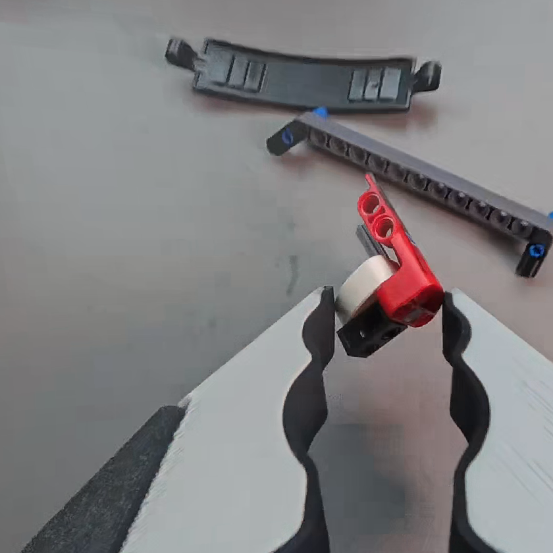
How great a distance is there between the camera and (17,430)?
0.192m

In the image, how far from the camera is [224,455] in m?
0.084

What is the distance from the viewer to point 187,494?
0.254ft

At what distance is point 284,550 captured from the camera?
66mm

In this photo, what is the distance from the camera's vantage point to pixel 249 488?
0.252 ft

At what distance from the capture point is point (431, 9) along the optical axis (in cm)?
22.6

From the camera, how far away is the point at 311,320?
0.398 ft
